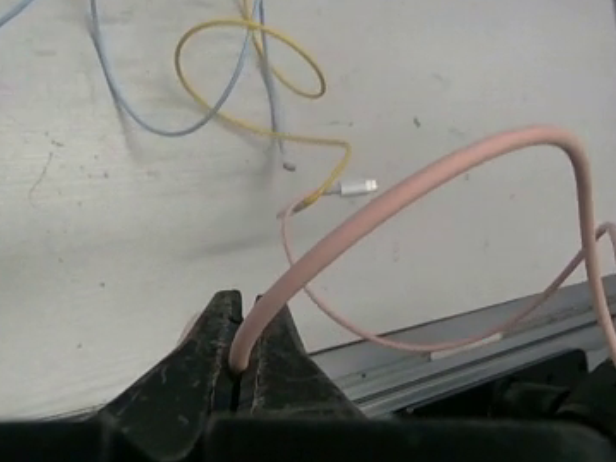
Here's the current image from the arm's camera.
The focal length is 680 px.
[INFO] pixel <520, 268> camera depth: 572 mm
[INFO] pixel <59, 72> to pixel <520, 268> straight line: 392 mm
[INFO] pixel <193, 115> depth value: 434 mm
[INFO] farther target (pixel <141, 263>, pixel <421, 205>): pixel <421, 205>
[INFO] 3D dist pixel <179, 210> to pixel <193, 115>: 63 mm
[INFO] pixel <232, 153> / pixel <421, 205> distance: 160 mm
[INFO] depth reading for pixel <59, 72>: 393 mm
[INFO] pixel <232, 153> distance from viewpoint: 446 mm
